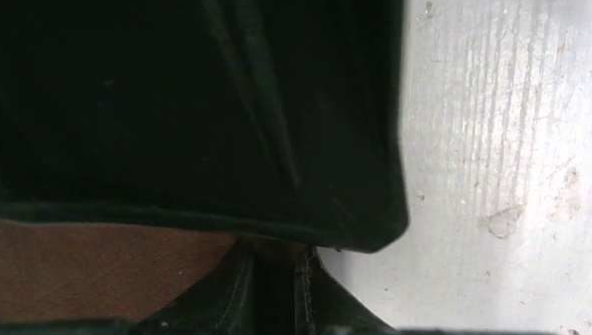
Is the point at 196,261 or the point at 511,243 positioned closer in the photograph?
the point at 511,243

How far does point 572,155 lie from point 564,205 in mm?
17

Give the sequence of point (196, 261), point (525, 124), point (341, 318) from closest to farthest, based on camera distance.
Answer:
point (341, 318) → point (525, 124) → point (196, 261)

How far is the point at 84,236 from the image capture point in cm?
17.5

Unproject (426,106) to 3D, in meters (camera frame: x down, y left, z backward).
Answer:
(-0.020, -0.042, -0.140)

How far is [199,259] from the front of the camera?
6.47 inches

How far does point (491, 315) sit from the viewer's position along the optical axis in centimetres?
15.1

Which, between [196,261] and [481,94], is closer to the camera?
[481,94]

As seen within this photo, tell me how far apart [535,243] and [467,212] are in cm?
2.5

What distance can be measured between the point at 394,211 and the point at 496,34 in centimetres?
6.9

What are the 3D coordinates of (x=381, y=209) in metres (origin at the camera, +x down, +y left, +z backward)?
(0.010, -0.020, -0.100)

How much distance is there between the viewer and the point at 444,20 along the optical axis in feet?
0.44

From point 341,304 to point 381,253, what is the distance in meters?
0.07

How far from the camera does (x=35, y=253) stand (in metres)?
0.18

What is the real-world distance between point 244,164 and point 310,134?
0.047 feet

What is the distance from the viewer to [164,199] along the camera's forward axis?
7.0 cm

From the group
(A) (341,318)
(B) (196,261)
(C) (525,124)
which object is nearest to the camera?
(A) (341,318)

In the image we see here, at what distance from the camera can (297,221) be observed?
8.8cm

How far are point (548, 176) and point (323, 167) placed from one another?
9.1 centimetres

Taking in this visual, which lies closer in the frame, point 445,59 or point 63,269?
point 445,59

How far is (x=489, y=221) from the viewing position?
144 millimetres

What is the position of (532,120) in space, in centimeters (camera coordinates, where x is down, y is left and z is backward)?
(-1.5, -7.4, -13.5)

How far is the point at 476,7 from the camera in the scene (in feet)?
0.43
